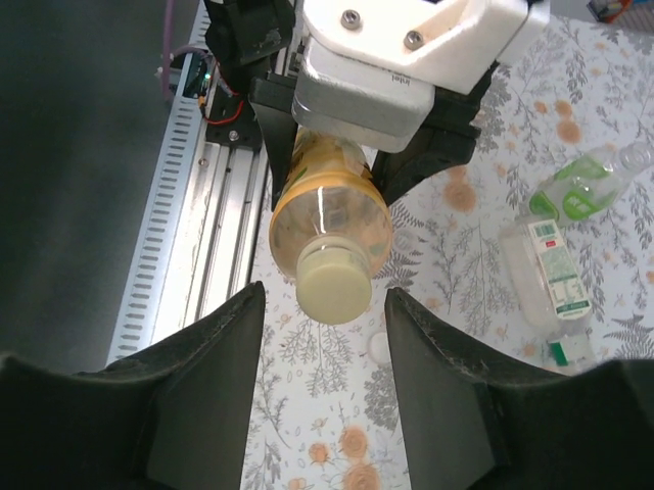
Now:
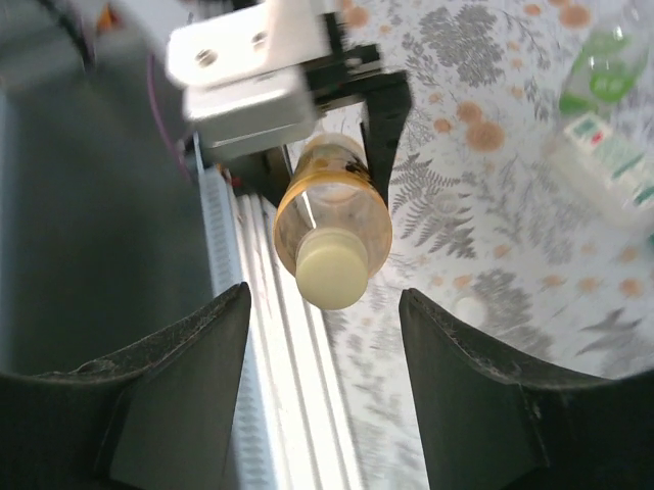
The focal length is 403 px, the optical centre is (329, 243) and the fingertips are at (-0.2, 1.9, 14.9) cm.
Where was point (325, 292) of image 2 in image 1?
[327, 307]
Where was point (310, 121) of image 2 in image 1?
[406, 140]
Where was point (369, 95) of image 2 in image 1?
[439, 132]
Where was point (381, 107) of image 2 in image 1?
[442, 149]
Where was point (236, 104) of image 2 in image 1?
[363, 89]
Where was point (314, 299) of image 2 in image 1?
[315, 312]
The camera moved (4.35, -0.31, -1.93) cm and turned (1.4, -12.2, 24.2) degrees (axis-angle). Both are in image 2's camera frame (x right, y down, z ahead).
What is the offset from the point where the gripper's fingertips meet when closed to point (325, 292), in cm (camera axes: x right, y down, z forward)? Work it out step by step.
Match in image 1: (327, 307)
Lens distortion: small
Without the rotation = (327, 307) rotated by (-1.4, 12.2, -24.2) degrees = (441, 296)
Disparity in x = 441 - 325 = 116 px
Pixels from centre = 441 - 329 = 112 px
Depth = (focal length * move right - pixels from centre * move ahead) / disparity = (403 * 4.35 - 112 * (-1.93)) / 116 = (1753.05 - (-216.16)) / 116 = 1969.21 / 116 = 17.0 cm
Right of the camera = (x - centre x) * depth / focal length = (325 - 329) * 17.0 / 403 = -0.2 cm
Down from the camera = (y - centre y) * depth / focal length = (292 - 243) * 17.0 / 403 = 2.1 cm
Offset = (right, down, depth) - fingertips = (-0.2, 2.1, 17.0) - (-0.2, 1.9, 14.9) = (0.0, 0.2, 2.1) cm
Is that point where the fingertips would close? maybe
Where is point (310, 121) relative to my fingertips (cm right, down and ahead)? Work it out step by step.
Match in image 1: (406, 140)
Lens distortion: small
Without the rotation = (406, 140) rotated by (-1.4, 12.2, -24.2) degrees = (446, 103)
Disparity in x = 446 - 310 = 136 px
Pixels from centre = 446 - 329 = 117 px
Depth = (focal length * move right - pixels from centre * move ahead) / disparity = (403 * 4.35 - 117 * (-1.93)) / 136 = (1753.05 - (-225.81)) / 136 = 1978.86 / 136 = 14.6 cm
Right of the camera = (x - centre x) * depth / focal length = (310 - 329) * 14.6 / 403 = -0.7 cm
Down from the camera = (y - centre y) * depth / focal length = (121 - 243) * 14.6 / 403 = -4.4 cm
Offset = (right, down, depth) - fingertips = (-0.7, -4.4, 14.6) - (-0.2, 1.9, 14.9) = (-0.5, -6.3, -0.3) cm
Is that point where the fingertips would close? no
